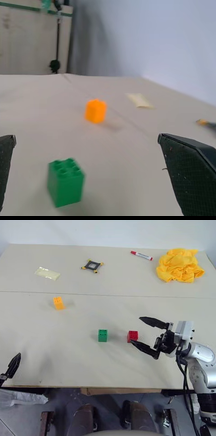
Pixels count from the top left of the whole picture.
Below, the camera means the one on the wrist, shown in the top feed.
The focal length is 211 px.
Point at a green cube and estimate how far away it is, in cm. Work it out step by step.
Location: (66, 182)
Edges: (60, 160), (72, 203)
Apparent span = sqrt((72 - 60)**2 + (203 - 160)**2) = 45 px
Actual span ~ 5.0 cm
Distance = focal length * actual span / apparent span = 211 * 5.0 / 45 = 23.4 cm
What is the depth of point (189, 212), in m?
0.077
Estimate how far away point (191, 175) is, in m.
0.076
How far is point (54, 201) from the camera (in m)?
0.227
